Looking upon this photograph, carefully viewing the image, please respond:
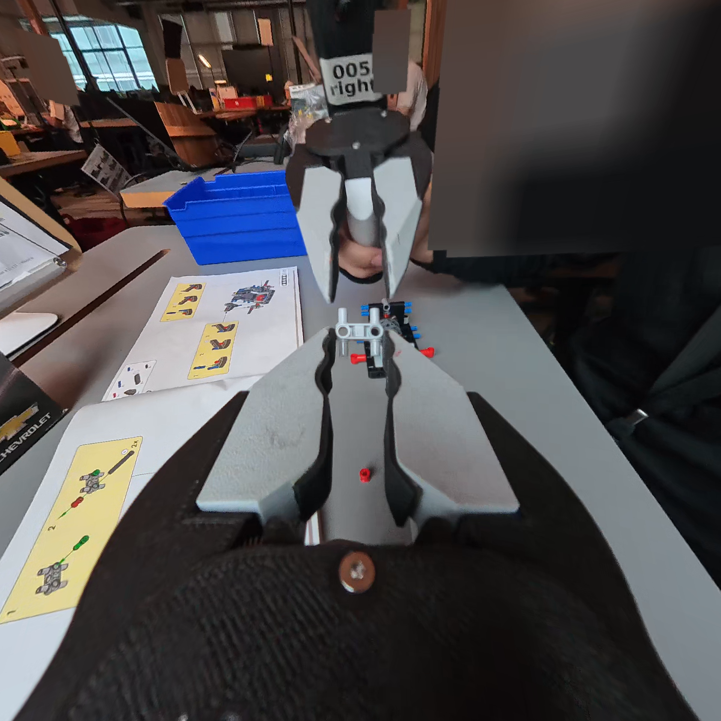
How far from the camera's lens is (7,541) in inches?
7.78

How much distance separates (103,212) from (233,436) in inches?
171.50

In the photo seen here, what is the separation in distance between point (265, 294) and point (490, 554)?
0.426m

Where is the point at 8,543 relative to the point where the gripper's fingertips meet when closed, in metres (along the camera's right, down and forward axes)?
(-0.229, 0.134, 0.045)

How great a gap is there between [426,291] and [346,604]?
0.413 metres

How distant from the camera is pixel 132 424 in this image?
0.250 m

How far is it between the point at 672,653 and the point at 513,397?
169 millimetres

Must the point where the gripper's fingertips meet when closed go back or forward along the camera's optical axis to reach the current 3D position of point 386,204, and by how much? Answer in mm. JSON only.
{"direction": "forward", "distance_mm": 24}

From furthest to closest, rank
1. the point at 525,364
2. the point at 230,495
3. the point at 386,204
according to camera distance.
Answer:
the point at 525,364 > the point at 386,204 > the point at 230,495

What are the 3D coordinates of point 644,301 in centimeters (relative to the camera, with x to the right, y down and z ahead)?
(26.1, -5.4, 27.8)

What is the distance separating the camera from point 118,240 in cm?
64.2

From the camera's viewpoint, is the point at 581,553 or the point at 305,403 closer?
the point at 581,553

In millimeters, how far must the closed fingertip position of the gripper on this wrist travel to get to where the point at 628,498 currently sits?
218

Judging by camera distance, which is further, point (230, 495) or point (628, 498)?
point (628, 498)

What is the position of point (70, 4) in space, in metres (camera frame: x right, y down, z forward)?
(-4.344, -5.328, 4.529)

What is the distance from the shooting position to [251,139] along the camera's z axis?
105.7cm

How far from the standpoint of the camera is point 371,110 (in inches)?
8.61

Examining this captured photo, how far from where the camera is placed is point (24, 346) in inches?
14.37

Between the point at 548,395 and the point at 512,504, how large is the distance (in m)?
0.253

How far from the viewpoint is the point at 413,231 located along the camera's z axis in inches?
6.77

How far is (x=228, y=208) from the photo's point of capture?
0.463m

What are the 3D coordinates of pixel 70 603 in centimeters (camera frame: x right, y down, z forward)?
(-16.2, 13.6, 16.9)

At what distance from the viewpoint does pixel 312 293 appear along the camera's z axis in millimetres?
435

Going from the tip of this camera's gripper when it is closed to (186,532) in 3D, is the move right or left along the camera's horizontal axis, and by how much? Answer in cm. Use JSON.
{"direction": "left", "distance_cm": 3.4}

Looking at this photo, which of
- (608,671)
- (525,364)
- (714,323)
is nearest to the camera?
(608,671)

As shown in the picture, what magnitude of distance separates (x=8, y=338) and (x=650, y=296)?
0.698 metres
